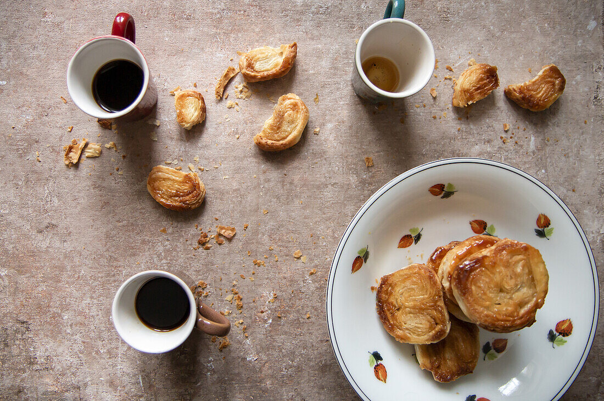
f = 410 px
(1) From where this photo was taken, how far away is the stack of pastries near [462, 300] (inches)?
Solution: 11.9 inches.
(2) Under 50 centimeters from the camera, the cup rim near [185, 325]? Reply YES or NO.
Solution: YES.
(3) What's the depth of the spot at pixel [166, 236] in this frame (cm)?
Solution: 38.0 centimeters.
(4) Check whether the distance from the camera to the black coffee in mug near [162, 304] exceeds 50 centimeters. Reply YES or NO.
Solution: NO.
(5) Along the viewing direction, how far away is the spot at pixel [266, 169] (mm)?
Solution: 380 millimeters.
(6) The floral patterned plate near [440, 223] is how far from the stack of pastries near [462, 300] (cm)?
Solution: 7.7 centimeters.
